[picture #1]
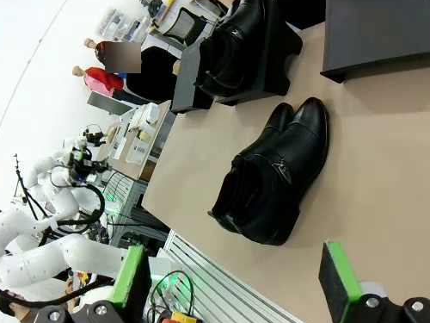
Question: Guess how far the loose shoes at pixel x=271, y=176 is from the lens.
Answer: approx. 47.1 centimeters

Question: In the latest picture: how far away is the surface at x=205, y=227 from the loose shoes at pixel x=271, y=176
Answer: approx. 32.0 centimeters

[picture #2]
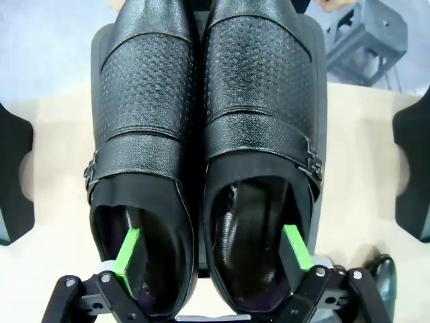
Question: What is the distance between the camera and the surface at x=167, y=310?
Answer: approx. 13.7 centimeters

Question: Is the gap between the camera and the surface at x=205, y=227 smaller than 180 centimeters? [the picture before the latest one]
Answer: yes

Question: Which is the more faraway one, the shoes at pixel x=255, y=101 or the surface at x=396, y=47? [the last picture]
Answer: the surface at x=396, y=47

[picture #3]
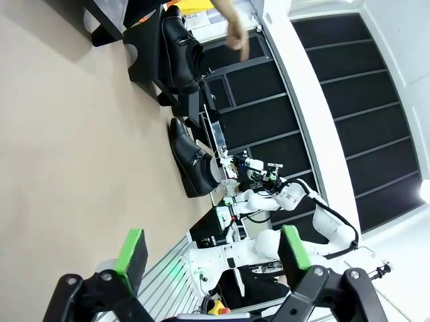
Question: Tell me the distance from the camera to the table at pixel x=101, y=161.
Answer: approx. 33.0 centimeters

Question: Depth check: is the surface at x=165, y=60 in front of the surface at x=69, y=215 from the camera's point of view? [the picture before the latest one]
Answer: yes

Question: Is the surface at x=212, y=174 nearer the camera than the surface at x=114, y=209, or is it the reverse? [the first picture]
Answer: the surface at x=212, y=174

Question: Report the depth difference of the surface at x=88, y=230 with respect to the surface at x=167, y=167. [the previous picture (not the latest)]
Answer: approx. 17.8 centimeters

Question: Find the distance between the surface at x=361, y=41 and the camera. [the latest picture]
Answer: approx. 477.1 centimeters

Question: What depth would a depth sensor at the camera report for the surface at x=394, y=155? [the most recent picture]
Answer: approx. 465.9 centimeters

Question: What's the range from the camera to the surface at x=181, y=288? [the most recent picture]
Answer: approx. 80.4 centimeters

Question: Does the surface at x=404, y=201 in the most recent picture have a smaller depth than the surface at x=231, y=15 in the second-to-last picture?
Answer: no

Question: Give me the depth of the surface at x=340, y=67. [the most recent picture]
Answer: approx. 479.1 centimeters

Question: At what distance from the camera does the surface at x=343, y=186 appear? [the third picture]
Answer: approx. 454.2 centimeters

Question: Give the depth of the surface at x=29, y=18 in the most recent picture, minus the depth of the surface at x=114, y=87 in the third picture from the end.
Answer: -502.4 centimeters

